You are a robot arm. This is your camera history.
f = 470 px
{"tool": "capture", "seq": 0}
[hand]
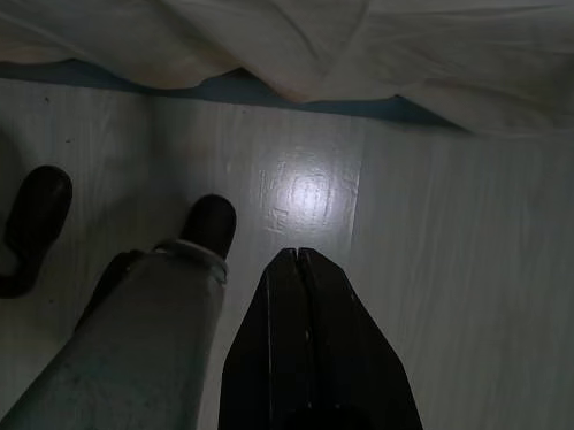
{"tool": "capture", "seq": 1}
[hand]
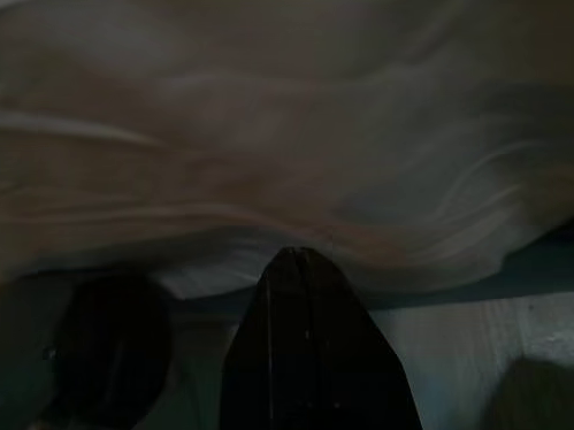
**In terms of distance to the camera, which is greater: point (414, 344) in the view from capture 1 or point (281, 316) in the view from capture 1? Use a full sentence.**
Of point (414, 344) in the view from capture 1 and point (281, 316) in the view from capture 1, the camera is farther from point (414, 344) in the view from capture 1.

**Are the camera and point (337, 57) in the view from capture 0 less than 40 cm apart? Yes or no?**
Yes.

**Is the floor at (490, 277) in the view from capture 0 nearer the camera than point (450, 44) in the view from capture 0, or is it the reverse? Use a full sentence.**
Of the floor at (490, 277) in the view from capture 0 and point (450, 44) in the view from capture 0, nearest the camera position is point (450, 44) in the view from capture 0.

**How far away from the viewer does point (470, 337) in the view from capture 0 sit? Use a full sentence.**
Along the camera's viewing axis, point (470, 337) in the view from capture 0 is 69.3 cm out.

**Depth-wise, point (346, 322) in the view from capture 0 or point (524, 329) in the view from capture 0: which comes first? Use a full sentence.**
Weighing point (346, 322) in the view from capture 0 against point (524, 329) in the view from capture 0 for camera distance, the nearer is point (346, 322) in the view from capture 0.

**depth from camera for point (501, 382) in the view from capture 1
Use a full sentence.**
Measured from the camera, point (501, 382) in the view from capture 1 is 43.7 cm away.

